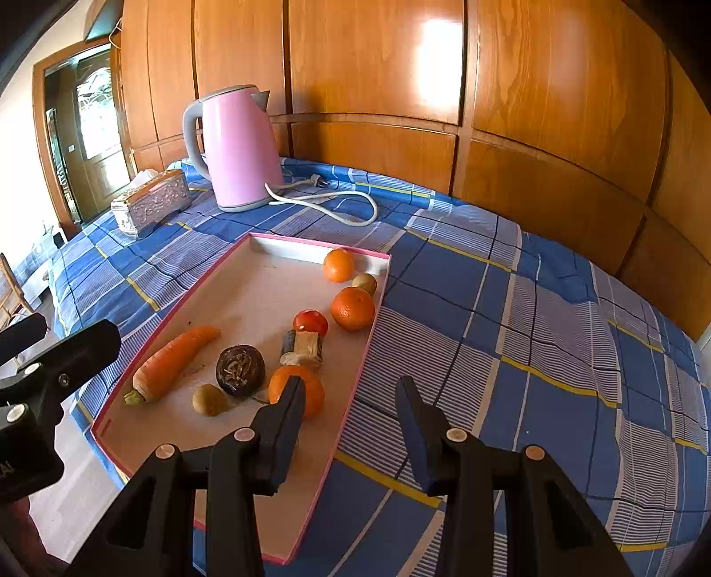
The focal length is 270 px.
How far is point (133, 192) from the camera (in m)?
0.394
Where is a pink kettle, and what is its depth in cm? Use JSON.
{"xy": [238, 149], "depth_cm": 38.8}
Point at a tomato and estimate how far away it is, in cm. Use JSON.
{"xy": [310, 322], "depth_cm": 22.9}
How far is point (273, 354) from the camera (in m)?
0.233
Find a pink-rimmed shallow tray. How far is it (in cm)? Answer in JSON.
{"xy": [222, 271], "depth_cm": 29.3}
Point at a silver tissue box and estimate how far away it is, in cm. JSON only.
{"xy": [151, 204], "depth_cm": 43.0}
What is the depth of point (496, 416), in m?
0.193
